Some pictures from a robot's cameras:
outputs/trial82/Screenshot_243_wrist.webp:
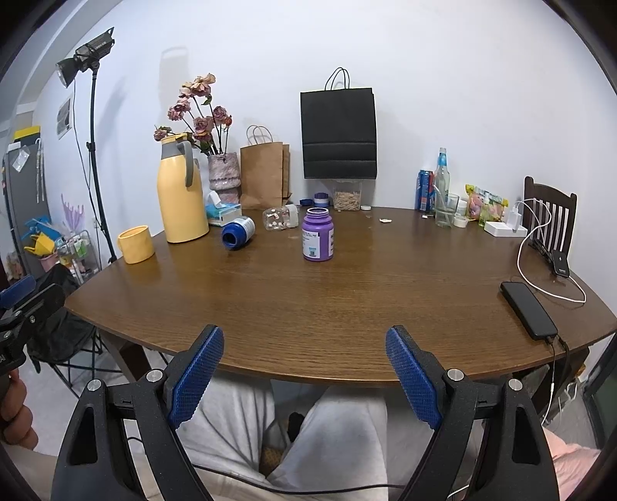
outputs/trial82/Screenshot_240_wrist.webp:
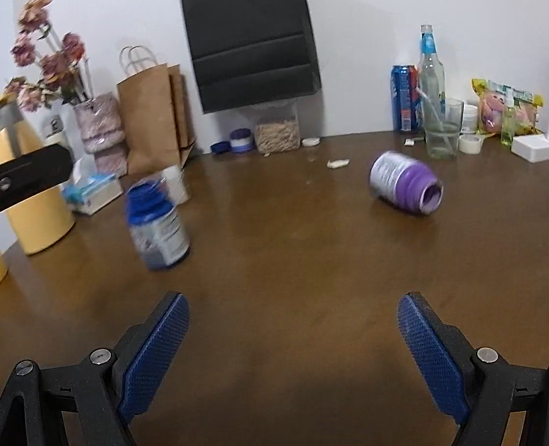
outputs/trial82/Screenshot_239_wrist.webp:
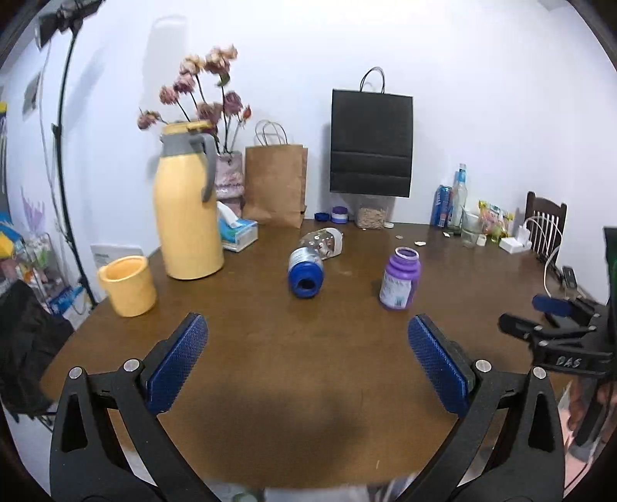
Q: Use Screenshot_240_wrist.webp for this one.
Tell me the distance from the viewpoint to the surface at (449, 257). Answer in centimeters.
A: About 27.6 centimetres from the camera.
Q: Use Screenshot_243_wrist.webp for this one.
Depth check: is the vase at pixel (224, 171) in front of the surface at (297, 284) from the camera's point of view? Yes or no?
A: No.
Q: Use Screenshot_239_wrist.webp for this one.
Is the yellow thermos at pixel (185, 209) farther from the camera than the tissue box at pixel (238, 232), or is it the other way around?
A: The tissue box lies farther out.
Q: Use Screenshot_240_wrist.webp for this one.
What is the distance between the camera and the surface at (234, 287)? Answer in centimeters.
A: That's 30.7 centimetres.
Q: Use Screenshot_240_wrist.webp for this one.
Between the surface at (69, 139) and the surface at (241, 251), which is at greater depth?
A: I'd go with the surface at (69, 139).
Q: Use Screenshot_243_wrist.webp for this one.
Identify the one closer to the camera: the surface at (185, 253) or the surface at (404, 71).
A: The surface at (185, 253) is closer.
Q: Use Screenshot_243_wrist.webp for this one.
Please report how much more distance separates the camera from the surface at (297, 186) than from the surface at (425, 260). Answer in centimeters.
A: 45.4 centimetres.
